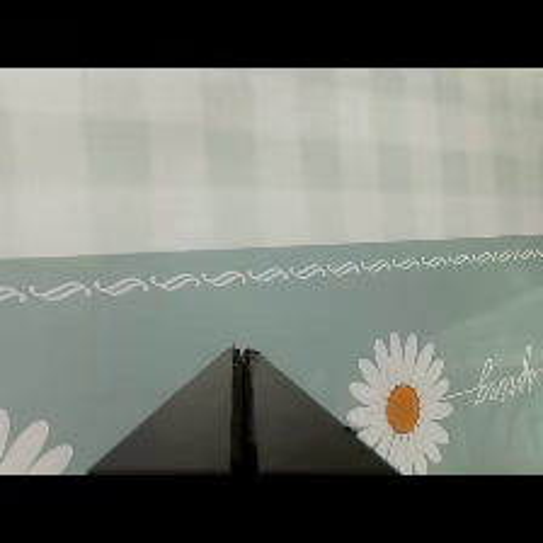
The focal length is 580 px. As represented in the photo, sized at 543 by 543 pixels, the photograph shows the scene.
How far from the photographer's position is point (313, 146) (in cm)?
41.5

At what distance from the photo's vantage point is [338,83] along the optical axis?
43.2cm

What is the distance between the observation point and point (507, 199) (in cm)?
54.5

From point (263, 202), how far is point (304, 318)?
0.084 metres

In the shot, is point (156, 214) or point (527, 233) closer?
point (156, 214)

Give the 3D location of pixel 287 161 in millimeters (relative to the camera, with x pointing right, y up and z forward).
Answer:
(23, 82, 401)

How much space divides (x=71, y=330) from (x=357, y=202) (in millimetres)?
231

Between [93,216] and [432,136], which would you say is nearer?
[93,216]

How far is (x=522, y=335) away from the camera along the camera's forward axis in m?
0.541

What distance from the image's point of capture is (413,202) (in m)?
0.470

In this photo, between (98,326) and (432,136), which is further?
(432,136)

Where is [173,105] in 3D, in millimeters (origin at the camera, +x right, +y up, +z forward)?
(-48, 107, 354)

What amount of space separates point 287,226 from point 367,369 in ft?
0.403

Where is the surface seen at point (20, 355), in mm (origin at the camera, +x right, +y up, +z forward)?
(-118, -38, 296)

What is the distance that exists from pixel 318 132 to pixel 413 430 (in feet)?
0.782

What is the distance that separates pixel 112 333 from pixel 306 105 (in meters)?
0.213

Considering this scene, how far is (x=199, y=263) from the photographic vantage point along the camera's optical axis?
35.7 cm

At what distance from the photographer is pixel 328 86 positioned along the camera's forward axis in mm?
427

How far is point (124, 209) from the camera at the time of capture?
1.089ft

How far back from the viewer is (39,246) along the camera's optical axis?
30.5cm

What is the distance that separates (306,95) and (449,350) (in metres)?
0.236
